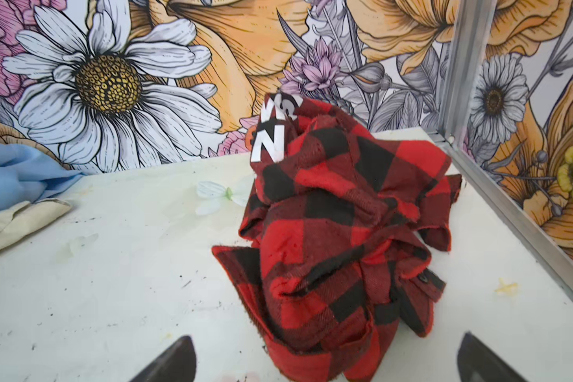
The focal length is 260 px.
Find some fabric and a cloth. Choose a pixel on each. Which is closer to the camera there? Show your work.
Fabric: pixel (12, 223), depth ≈ 34.7 cm
Cloth: pixel (324, 327), depth ≈ 15.1 cm
Compare the depths: 15.1 < 34.7
Closer: cloth
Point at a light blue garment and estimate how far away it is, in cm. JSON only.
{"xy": [19, 176], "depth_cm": 39.8}
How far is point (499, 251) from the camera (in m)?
0.270
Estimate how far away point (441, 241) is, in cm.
27.3
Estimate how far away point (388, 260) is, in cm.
20.3
